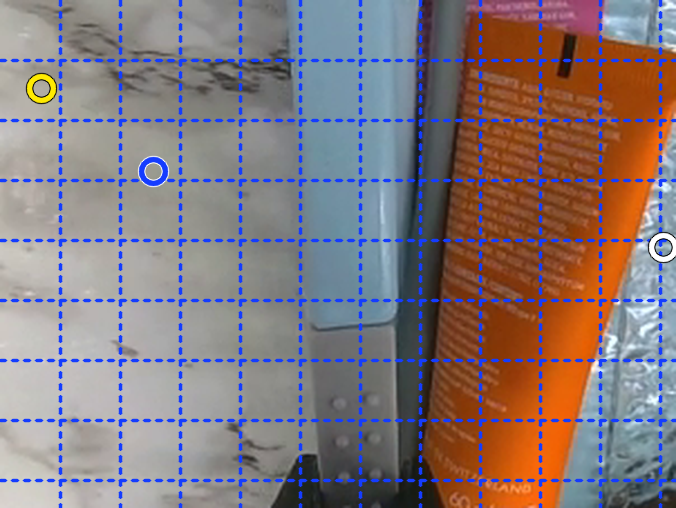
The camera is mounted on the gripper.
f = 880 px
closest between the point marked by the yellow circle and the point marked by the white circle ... the point marked by the yellow circle
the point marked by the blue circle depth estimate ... 0.187 m
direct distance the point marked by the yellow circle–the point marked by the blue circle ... 0.026 m
